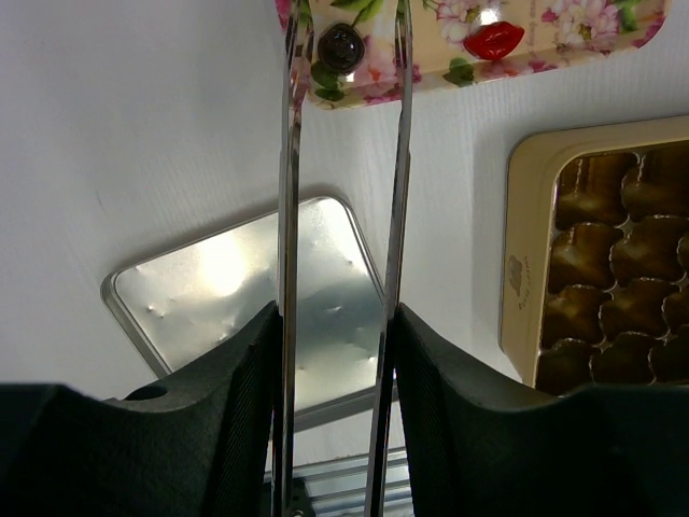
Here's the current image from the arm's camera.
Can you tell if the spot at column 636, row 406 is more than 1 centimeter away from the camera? Yes
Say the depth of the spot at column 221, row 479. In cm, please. 6.7 centimeters
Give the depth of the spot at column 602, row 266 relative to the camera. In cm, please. 26.8 centimeters
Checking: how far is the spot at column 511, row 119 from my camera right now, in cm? 26.7 centimeters
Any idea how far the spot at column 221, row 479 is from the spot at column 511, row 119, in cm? 26.7 centimeters
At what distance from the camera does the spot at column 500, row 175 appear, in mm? 282 millimeters
